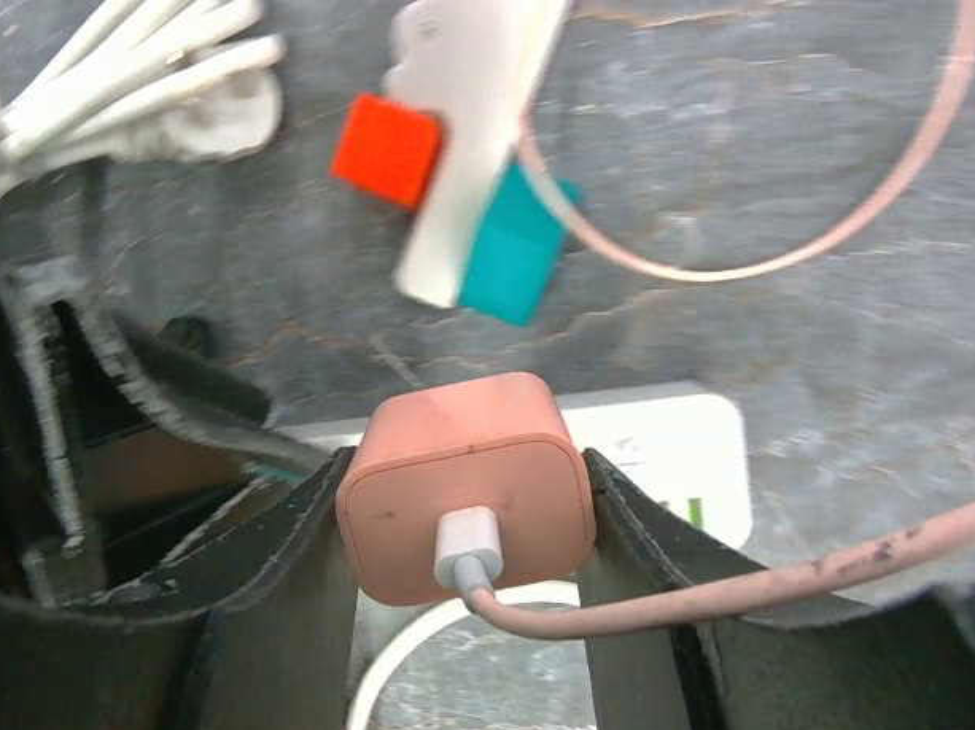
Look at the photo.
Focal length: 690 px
I'm wondering whether the orange cube is less wide than 6 cm. Return a boolean.
=> True
So how far away from us is the orange cube in this picture? Round it. Reply in plain English.
=> The camera is separated from the orange cube by 20 cm.
Along the viewing direction, how far away is the white power strip at (x=665, y=428)? Round it. Reply in plain English.
=> The white power strip at (x=665, y=428) has a depth from the camera of 20 cm.
